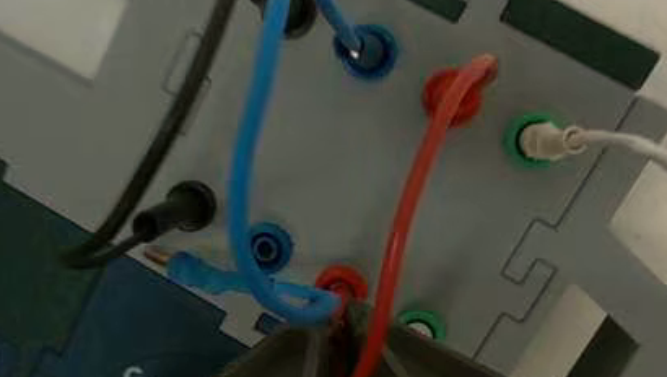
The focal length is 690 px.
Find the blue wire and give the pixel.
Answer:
(248,127)

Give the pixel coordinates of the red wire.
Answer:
[407, 215]

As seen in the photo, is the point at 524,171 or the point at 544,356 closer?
the point at 524,171

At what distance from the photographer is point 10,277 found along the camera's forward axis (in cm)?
19.5

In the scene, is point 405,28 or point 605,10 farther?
point 605,10

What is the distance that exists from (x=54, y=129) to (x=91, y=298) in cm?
4.9

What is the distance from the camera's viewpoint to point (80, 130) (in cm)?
18.7

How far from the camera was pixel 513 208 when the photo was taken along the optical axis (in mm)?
174

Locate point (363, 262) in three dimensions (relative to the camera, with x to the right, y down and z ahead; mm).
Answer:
(8, 19, 181)

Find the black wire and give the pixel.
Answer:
(184, 101)

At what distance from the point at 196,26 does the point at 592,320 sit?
0.529 feet

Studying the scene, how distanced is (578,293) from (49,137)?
173 mm

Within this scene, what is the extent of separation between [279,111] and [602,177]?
0.268ft

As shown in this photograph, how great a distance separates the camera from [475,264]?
0.581 feet

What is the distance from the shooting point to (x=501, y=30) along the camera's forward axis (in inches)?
6.68

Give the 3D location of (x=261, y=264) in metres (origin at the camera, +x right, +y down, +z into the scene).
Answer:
(-0.019, 0.020, 0.184)

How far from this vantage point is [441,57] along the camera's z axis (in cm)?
17.2

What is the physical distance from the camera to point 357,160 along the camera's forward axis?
178 mm

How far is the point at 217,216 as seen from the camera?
0.604 ft
